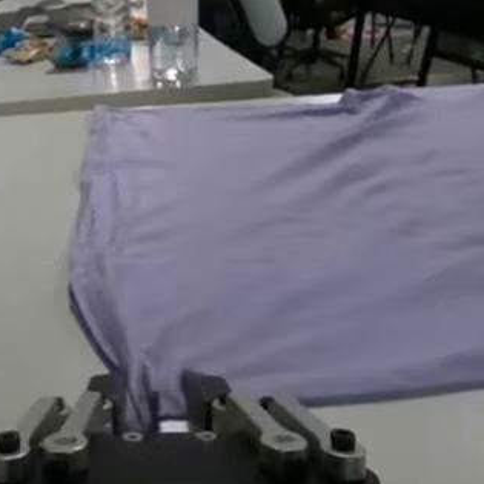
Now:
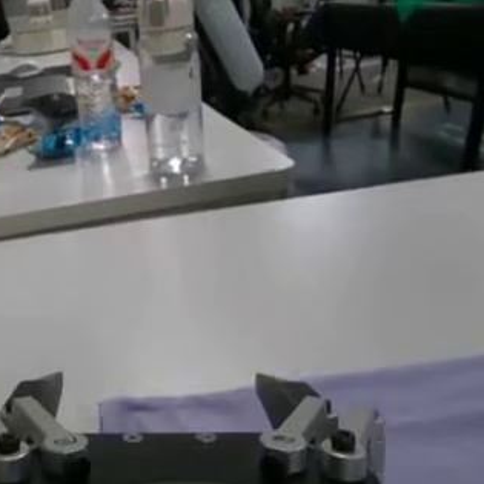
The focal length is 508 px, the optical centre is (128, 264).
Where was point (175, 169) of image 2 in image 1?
[171, 77]
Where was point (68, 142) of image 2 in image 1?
[83, 54]
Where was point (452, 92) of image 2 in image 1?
[480, 65]
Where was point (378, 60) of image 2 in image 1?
[411, 30]
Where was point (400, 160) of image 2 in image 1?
hidden
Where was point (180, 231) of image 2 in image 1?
[164, 114]
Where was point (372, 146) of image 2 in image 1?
hidden
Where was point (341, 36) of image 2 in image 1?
out of view
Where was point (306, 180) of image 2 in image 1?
hidden
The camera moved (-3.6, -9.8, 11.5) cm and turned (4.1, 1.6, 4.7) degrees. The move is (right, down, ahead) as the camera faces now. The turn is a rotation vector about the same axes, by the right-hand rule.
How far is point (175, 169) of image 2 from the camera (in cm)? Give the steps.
Same point in image 1: (171, 77)
Lens distortion: small
With the camera's turn undone = (171, 77) rotated by (-4.1, -1.6, -4.7) degrees = (142, 115)
Disparity in y = 115 - 169 = -54 px
Pixels from centre = 115 - 264 = -149 px
Depth = (focal length * move down - pixels from centre * move ahead) / disparity = (508 * (-9.8) - (-149) * 11.5) / (-54) = (-4978.4 - (-1713.5)) / (-54) = -3264.9 / (-54) = 60.5 cm
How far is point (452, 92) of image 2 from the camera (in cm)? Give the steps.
Same point in image 1: (480, 65)
Lens distortion: too large to triangulate
Depth by eye ~ 254.2 cm
